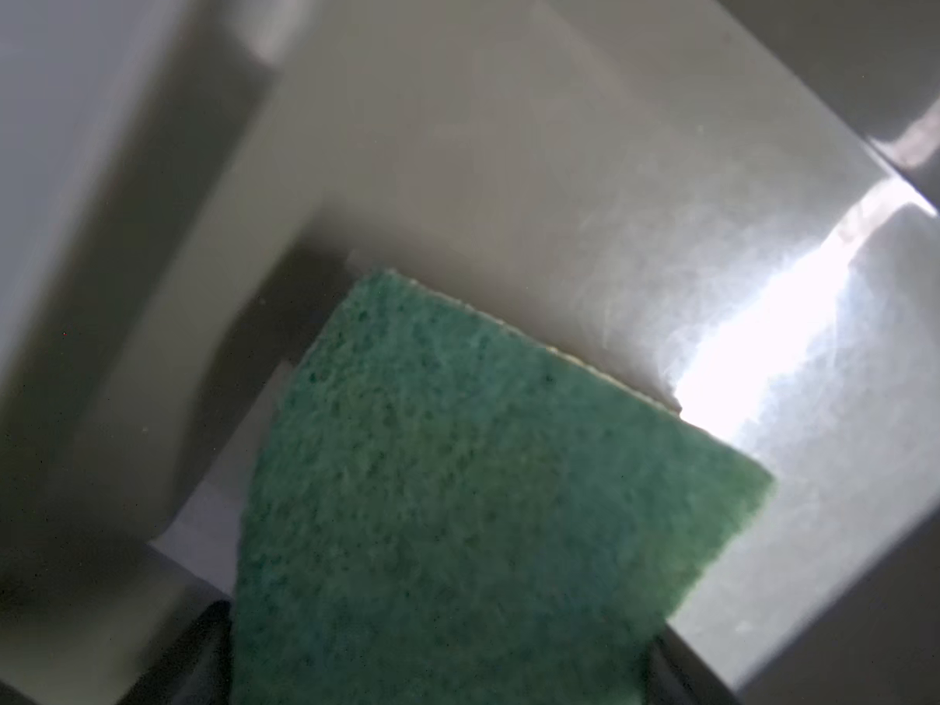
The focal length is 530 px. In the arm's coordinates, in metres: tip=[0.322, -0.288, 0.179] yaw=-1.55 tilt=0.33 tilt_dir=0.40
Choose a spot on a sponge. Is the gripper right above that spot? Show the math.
Sponge: at (468, 521)
Where the gripper would land: (434, 631)
Gap right in the picture ≈ 0.007 m
Gap up in the picture ≈ 0.028 m
Picture right, in the arm's axes = (cos(yaw), sin(yaw)) = (cos(-1.55), sin(-1.55)) = (0.021, -1.000)
Picture up, in the arm's axes = (-sin(yaw), cos(yaw)) = (1.000, 0.021)
Move = gap right · picture right + gap up · picture up = 0.007 · (0.021, -1.000) + 0.028 · (1.000, 0.021) = (0.028, -0.006) m
New position = tip + move = (0.322, -0.288) + (0.028, -0.006) = (0.350, -0.294) m
Distance to move = √(0.028² + (-0.006)²) = 0.029 m
Lined up (within 0.02 m)? 0.029 ≥ 0.02, so no
